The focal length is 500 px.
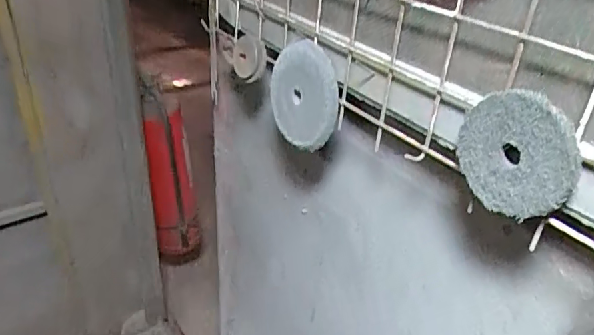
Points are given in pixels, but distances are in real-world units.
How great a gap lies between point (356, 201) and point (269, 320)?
364mm

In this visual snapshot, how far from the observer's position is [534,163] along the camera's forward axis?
33.7 cm

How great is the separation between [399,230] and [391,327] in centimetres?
16.3

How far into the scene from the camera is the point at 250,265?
90.6cm

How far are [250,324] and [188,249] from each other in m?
0.726

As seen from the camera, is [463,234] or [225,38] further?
[225,38]

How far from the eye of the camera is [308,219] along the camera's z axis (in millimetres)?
712

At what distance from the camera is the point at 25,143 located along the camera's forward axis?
4.333 ft

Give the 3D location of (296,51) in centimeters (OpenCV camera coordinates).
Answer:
(-0.1, -12.8, 55.1)

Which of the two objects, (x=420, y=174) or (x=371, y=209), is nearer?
(x=420, y=174)

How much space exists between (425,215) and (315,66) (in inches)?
7.91

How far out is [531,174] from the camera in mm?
341

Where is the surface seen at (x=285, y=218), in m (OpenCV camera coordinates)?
(-0.018, 0.077, 0.754)

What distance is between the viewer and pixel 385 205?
61.6 centimetres

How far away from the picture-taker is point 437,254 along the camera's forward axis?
1.863 ft

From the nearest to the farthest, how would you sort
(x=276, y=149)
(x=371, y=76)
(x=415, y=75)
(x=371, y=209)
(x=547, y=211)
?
1. (x=547, y=211)
2. (x=415, y=75)
3. (x=371, y=76)
4. (x=371, y=209)
5. (x=276, y=149)

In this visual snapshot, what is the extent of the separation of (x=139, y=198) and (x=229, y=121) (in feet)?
3.059

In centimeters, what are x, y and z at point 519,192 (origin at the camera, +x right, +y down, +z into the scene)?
(15.5, 1.7, 34.9)

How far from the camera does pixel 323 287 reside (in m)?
0.764

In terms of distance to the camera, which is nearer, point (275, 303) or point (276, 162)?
point (276, 162)

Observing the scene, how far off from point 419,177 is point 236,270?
528mm

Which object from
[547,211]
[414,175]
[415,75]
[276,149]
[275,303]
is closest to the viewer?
[547,211]

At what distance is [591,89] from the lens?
1.025 feet
